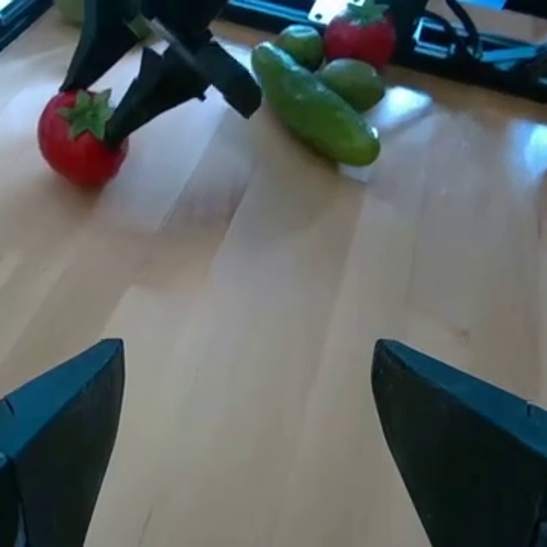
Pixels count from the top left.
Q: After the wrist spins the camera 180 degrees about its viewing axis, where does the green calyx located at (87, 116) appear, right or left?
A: Right
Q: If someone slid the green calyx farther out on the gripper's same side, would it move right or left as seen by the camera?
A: Left
